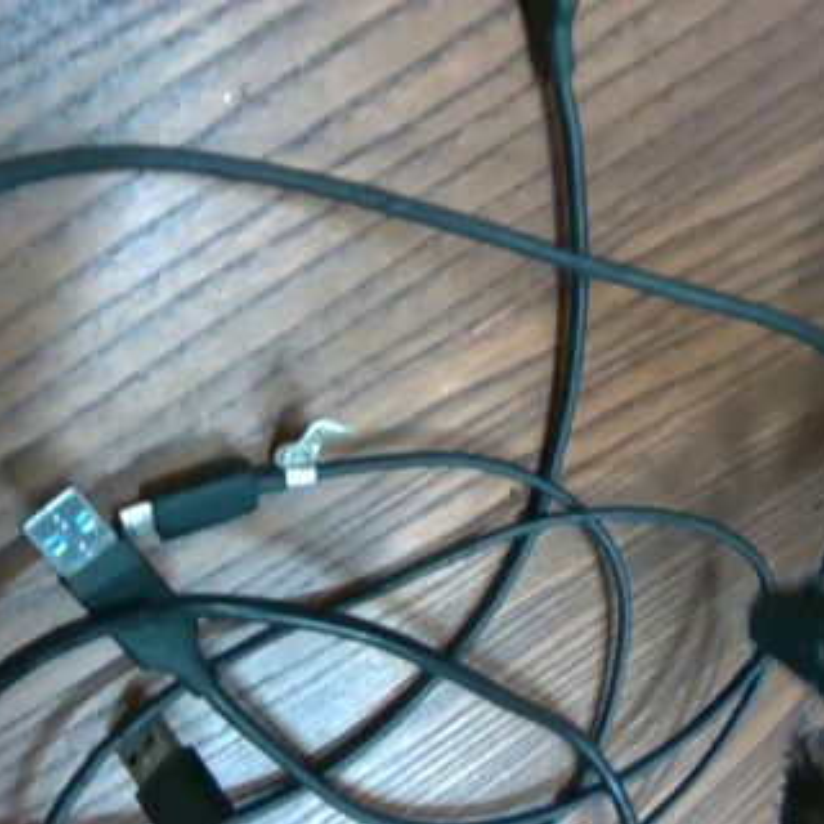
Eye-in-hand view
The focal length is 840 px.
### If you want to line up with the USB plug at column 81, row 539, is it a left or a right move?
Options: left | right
left

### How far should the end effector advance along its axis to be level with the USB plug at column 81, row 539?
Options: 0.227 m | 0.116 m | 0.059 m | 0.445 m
0.059 m

